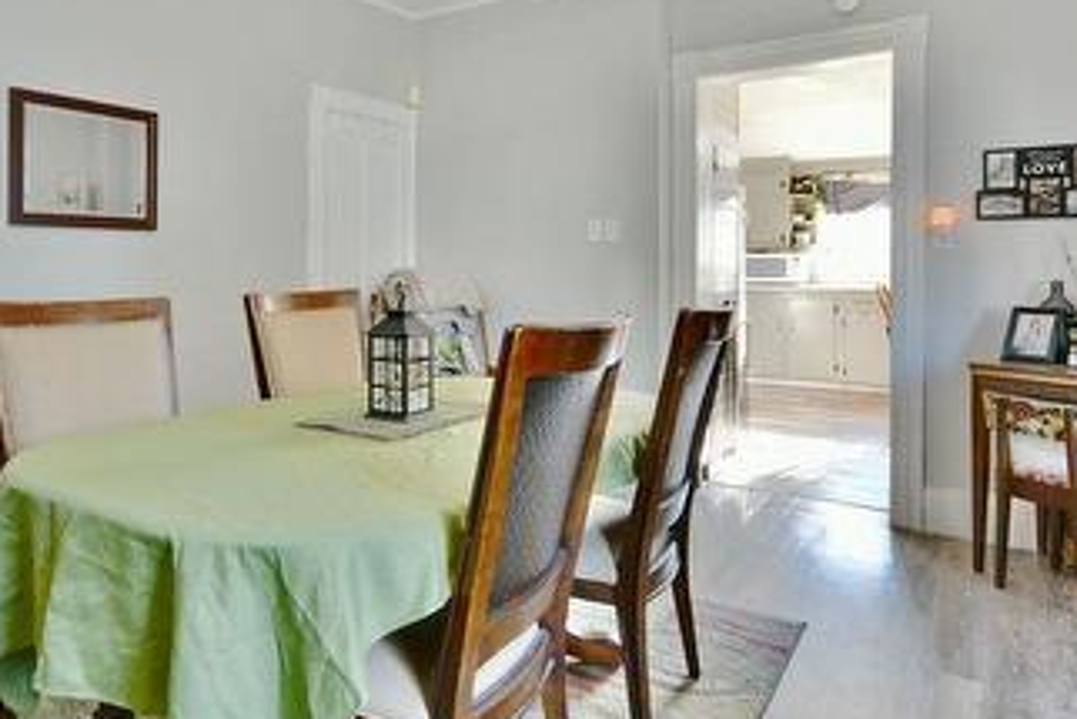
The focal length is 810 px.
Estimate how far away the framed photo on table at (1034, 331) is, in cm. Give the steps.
Edges: (1003, 335), (1067, 335)
Real size ≈ 23.0 cm
Size in the image = 1067 − 1003 = 64 px
Distance = focal length × real size / size in the image = 810 × 23.0 / 64 = 291.1 cm
